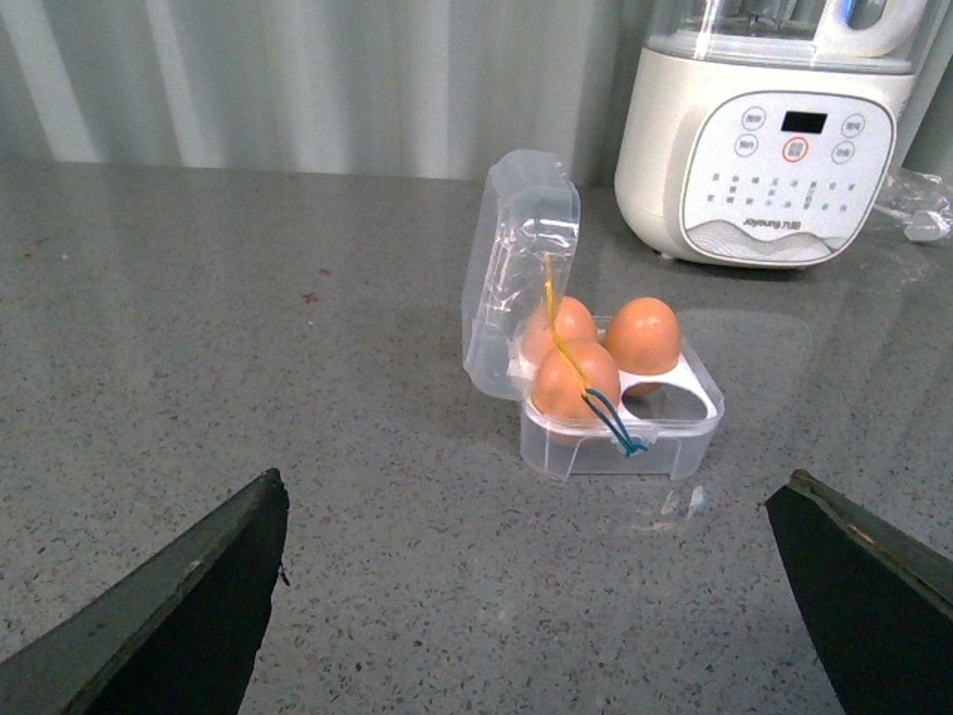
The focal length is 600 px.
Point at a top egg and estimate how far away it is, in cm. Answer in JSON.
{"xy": [644, 335], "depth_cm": 31.1}
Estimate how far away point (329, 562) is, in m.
0.242
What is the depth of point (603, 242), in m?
0.592
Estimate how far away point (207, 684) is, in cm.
7.6
